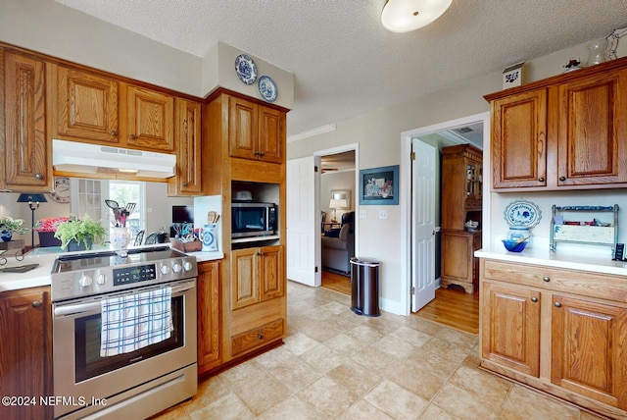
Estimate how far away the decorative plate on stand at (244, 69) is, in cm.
214.3
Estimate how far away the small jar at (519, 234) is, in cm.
223.0
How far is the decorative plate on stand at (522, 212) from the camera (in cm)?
226.2
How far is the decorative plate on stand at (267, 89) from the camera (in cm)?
229.1
